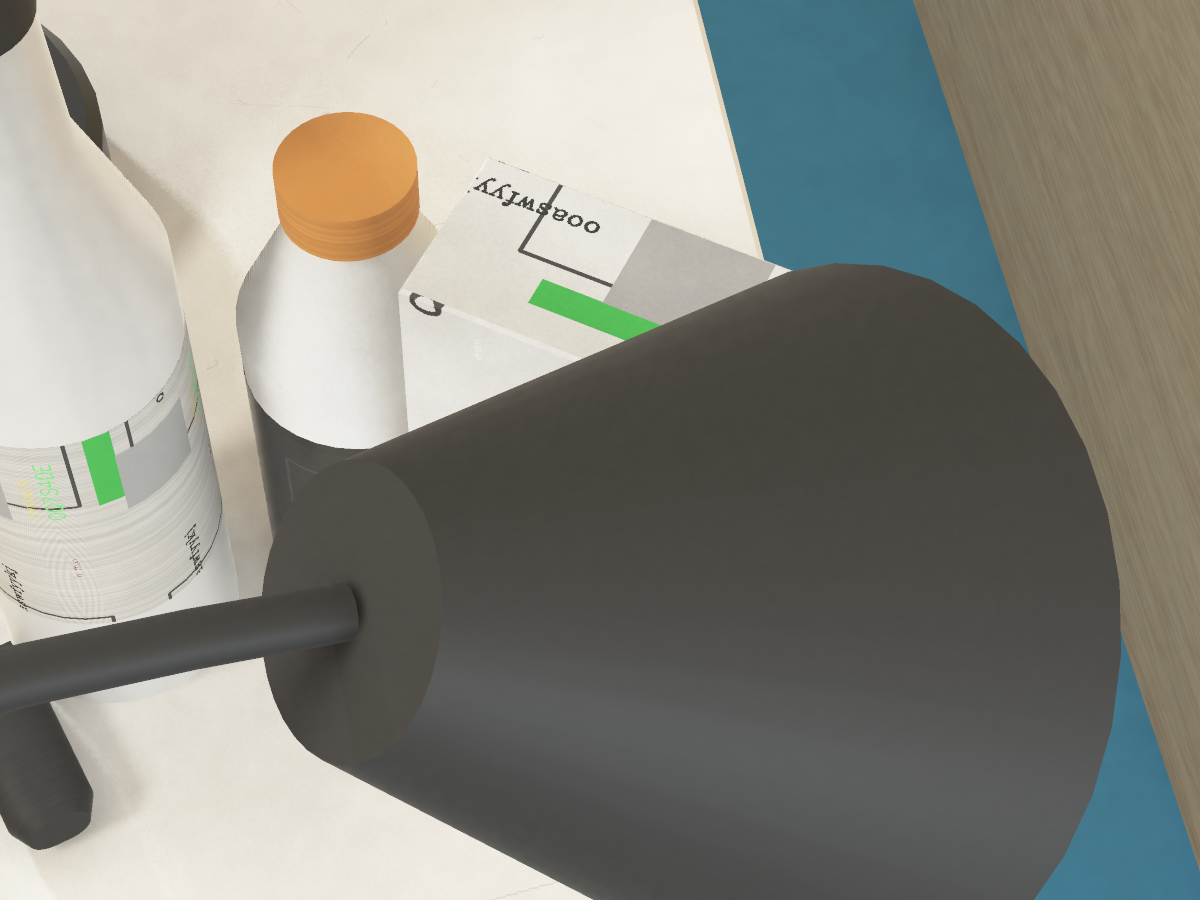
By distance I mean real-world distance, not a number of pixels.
Straight-line distance, pixel [85, 94] to pixel [947, 813]: 41.8 centimeters.
Straight-line distance, pixel [849, 104] to pixel [1105, 755]: 52.8 centimeters.
Straight-line distance, pixel [1123, 528] to pixel [655, 534]: 112.2 centimeters.
Looking through the camera, pixel [85, 94] is about 65.2 centimeters away.
In this image, the depth of pixel [257, 623] is roughly 29.0 centimeters.
From the camera's viewpoint, the farther of pixel [849, 104] and pixel [1105, 755] is pixel [849, 104].
The depth of pixel [947, 813] is 31.4 centimeters.
